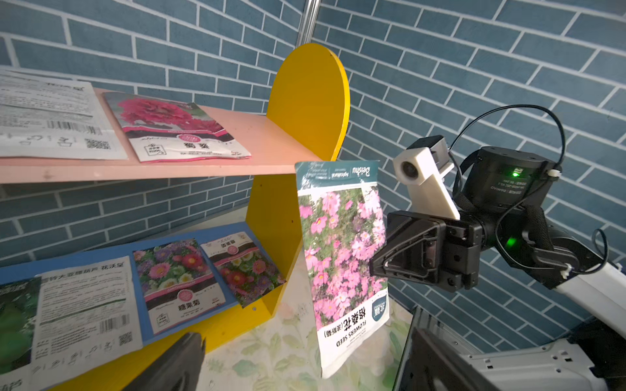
**Could you estimate how far the spot at (517, 297) is from the camera (cm)?**
roughly 59.7 centimeters

**Could you estimate how far the spot at (473, 195) is from the camera (cm)?**
roughly 26.7 centimeters

**Could you estimate how far the spot at (245, 152) is from the camera (cm)?**
roughly 27.2 centimeters

**Could you estimate how far the spot at (330, 341) is from the camera (cm)?**
roughly 19.1 centimeters

**Could you estimate how far the spot at (183, 223) is from the camera (cm)?**
roughly 72.9 centimeters

